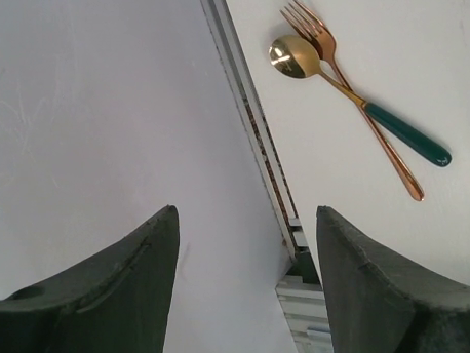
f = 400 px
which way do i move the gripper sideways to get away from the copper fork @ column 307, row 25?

left

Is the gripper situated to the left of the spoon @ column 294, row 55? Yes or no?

yes

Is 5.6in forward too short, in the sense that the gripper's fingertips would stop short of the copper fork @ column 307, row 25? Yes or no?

yes

